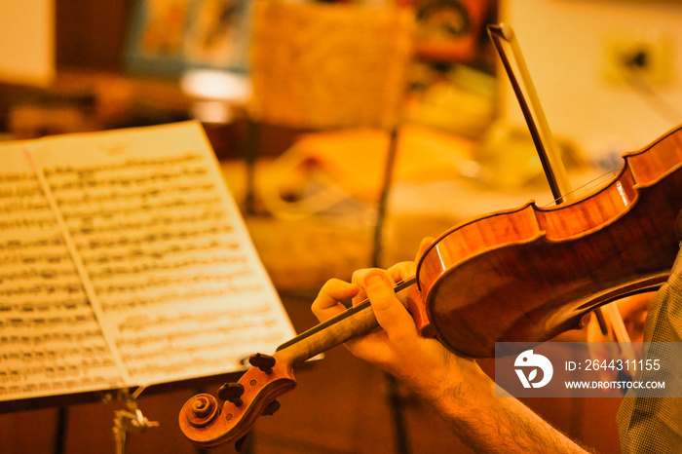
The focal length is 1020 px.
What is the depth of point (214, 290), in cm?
100.7
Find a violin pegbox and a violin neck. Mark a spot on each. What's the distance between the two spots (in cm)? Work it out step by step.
Violin pegbox: pixel (237, 403), depth ≈ 83.3 cm
Violin neck: pixel (334, 330), depth ≈ 85.2 cm
Gap in the image plane ≈ 9.8 cm
Depth gap = 85.2 - 83.3 = 1.9 cm
Distance = √(gap in the image plane² + depth gap²) = √(9.8² + 1.9²) = 10.0 cm
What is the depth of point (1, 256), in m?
0.96
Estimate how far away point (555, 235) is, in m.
0.82
